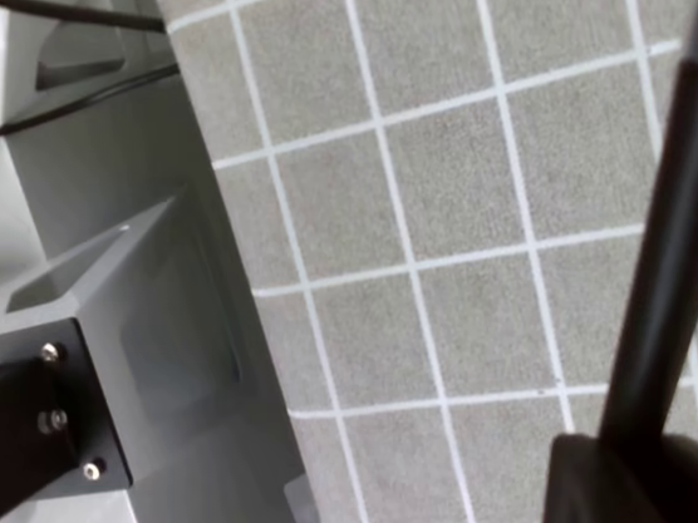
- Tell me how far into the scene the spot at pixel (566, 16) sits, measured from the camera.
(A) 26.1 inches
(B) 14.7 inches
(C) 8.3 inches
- C
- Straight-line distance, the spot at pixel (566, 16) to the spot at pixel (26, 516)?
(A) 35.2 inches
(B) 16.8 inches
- B
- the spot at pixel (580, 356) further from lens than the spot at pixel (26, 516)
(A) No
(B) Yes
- A
